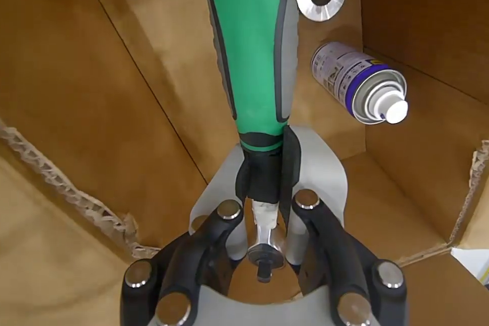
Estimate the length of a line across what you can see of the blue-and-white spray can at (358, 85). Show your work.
Real span ~ 4.5 cm
Endpoints: (346, 110), (373, 58)
Span in pixels = sqrt((373 - 346)**2 + (110 - 58)**2) = 59 px
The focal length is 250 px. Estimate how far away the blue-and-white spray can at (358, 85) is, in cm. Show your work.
Distance from the camera = focal length * real span / span in pixels = 250 * 4.5 / 59 = 19.1 cm
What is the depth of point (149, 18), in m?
0.203
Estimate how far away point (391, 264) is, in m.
0.070
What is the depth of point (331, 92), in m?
0.215
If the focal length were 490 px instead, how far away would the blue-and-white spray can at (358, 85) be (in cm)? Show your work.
Distance from the camera = focal length * real span / span in pixels = 490 * 4.5 / 59 = 37.4 cm
